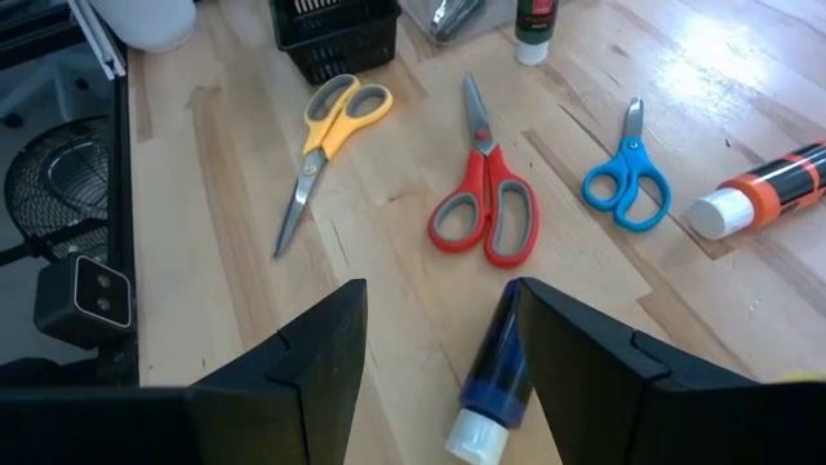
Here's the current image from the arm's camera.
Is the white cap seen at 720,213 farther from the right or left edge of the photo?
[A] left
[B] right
[A]
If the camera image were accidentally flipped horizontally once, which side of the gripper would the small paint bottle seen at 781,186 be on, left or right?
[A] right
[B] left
[B]
